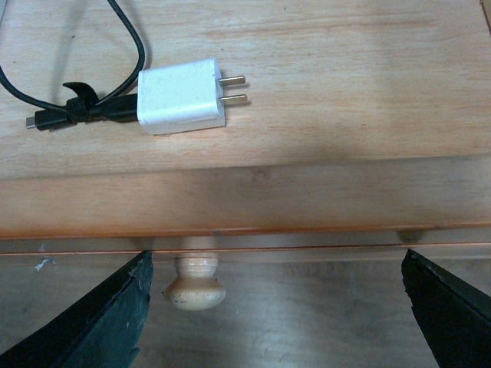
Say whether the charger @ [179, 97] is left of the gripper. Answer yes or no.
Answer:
yes
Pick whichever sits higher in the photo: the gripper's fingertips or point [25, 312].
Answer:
the gripper's fingertips
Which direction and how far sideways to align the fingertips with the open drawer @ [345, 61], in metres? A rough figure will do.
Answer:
right by 0.05 metres
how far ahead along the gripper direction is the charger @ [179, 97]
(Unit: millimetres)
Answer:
approximately 71 millimetres
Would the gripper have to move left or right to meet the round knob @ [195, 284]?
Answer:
left
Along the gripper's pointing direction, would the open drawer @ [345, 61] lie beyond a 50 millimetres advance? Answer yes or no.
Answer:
yes
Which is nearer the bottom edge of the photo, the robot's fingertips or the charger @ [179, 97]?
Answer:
the robot's fingertips
